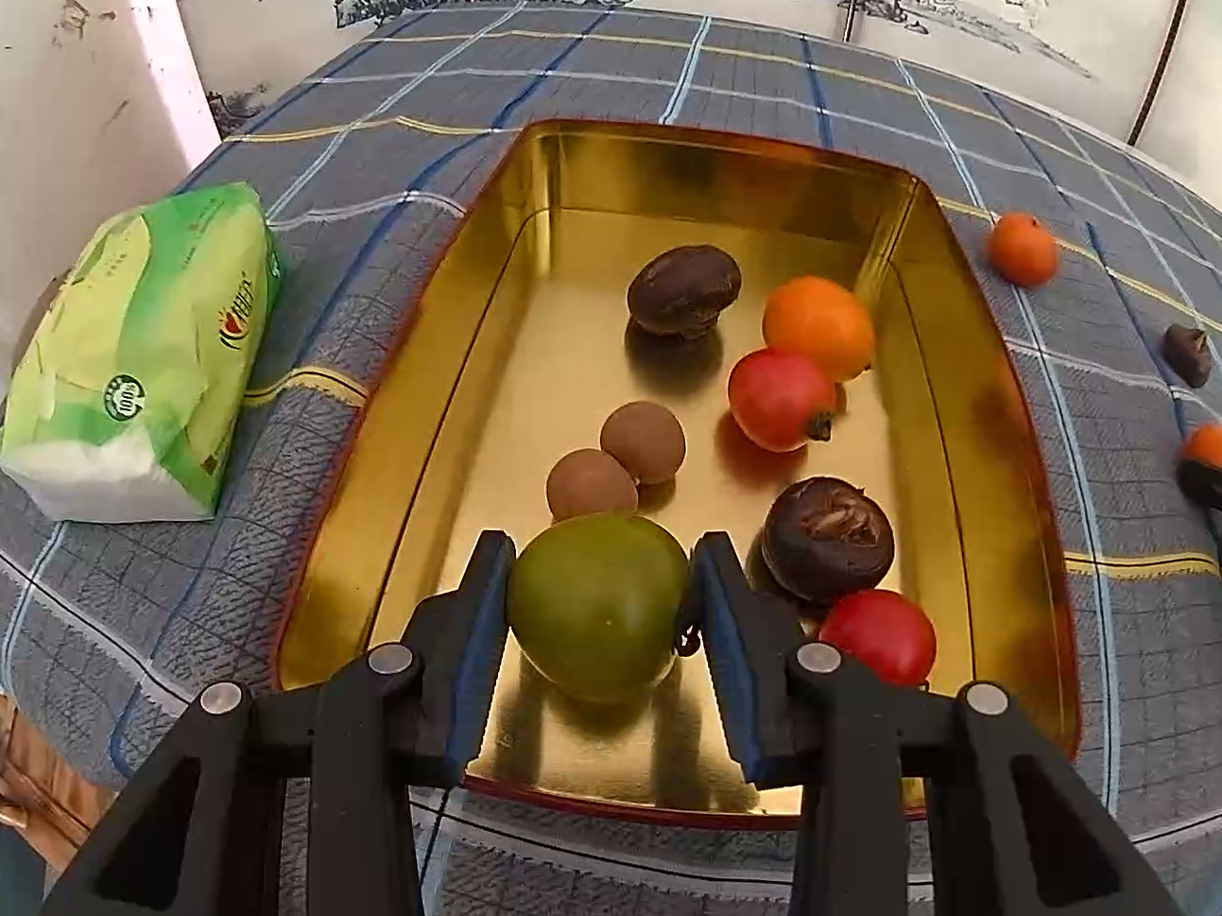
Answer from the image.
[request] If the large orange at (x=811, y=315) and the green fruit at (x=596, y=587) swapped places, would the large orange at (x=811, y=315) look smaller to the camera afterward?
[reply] no
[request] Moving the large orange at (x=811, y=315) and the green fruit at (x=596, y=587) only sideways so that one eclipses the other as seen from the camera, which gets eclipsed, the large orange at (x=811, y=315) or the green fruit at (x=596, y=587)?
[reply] the large orange
